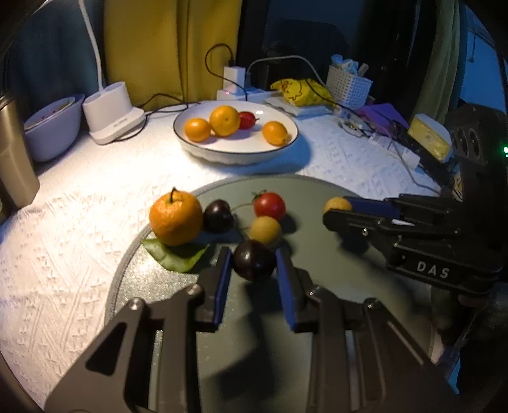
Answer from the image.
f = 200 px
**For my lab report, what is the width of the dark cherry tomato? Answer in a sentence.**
For the dark cherry tomato, the width is 2.7 centimetres.

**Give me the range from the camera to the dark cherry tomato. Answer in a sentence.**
In camera coordinates, the dark cherry tomato has a depth of 11.3 centimetres.

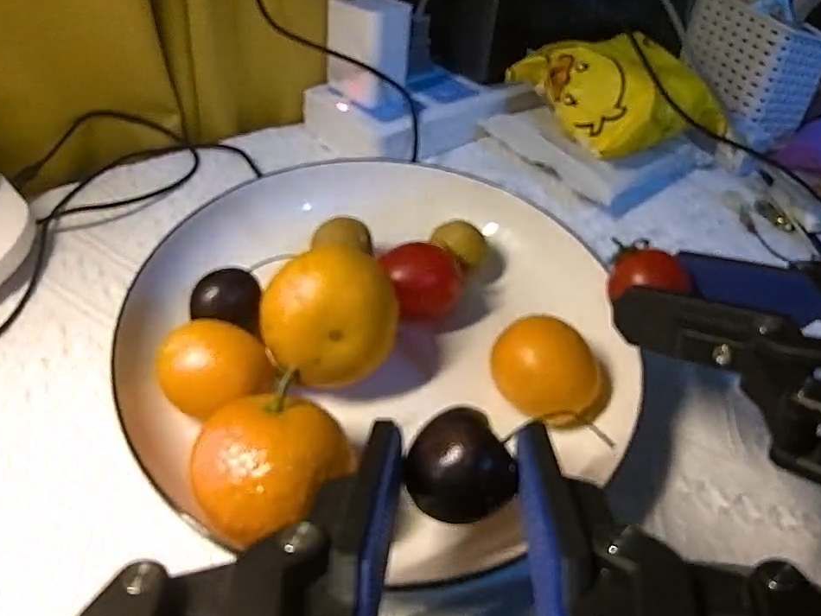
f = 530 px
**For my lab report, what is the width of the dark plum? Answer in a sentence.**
For the dark plum, the width is 2.4 centimetres.

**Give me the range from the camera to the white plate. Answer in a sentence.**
In camera coordinates, the white plate has a depth of 20.1 centimetres.

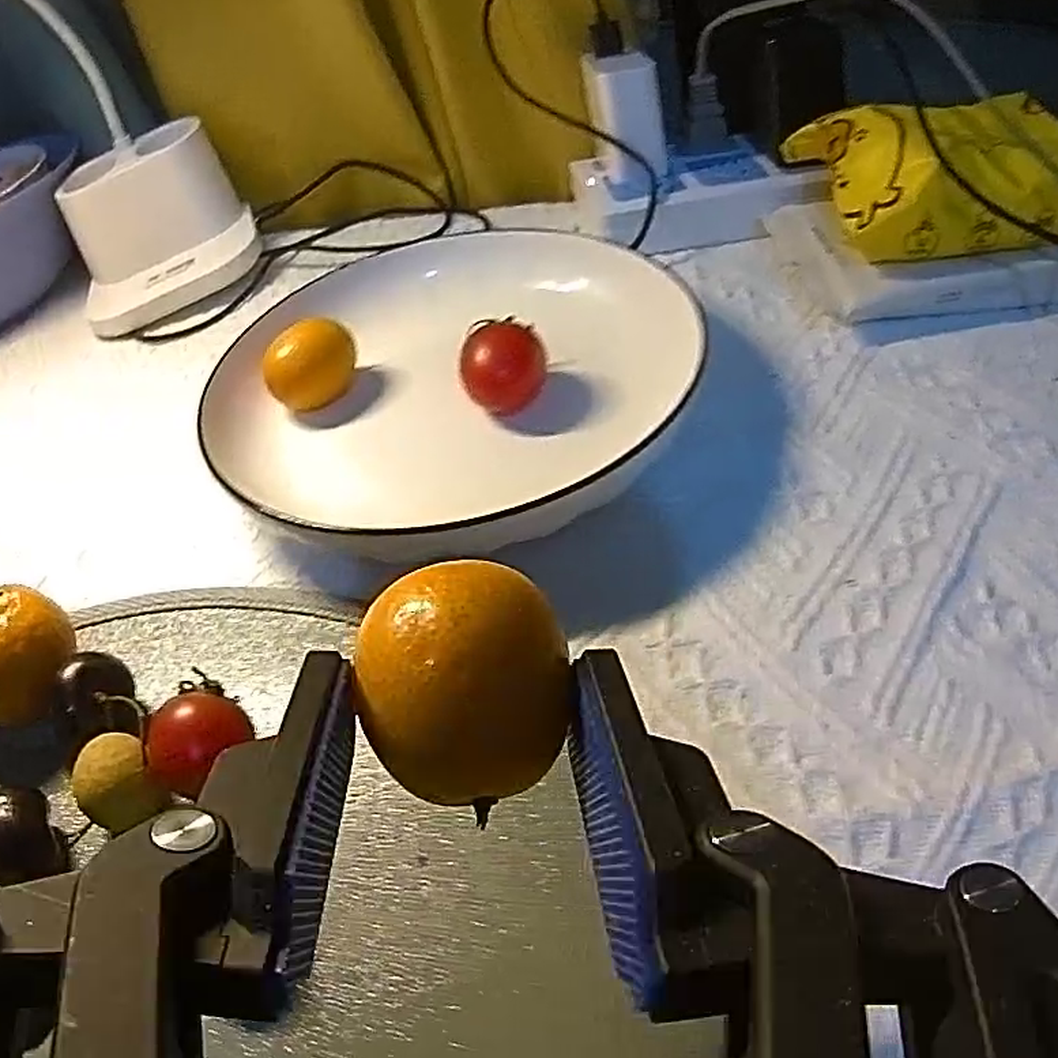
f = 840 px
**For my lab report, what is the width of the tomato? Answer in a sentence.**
For the tomato, the width is 3.0 centimetres.

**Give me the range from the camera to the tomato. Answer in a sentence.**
In camera coordinates, the tomato has a depth of 27.8 centimetres.

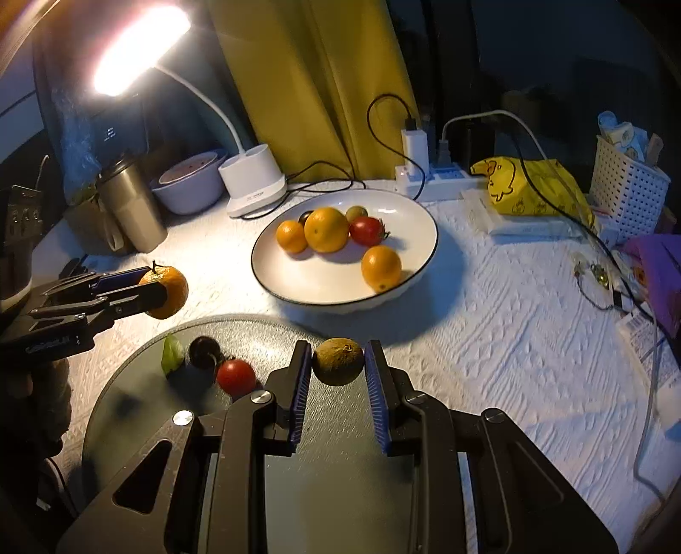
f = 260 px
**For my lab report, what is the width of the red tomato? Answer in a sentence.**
For the red tomato, the width is 3.6 centimetres.

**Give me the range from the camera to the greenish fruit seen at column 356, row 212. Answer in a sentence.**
In camera coordinates, the greenish fruit seen at column 356, row 212 has a depth of 26.6 centimetres.

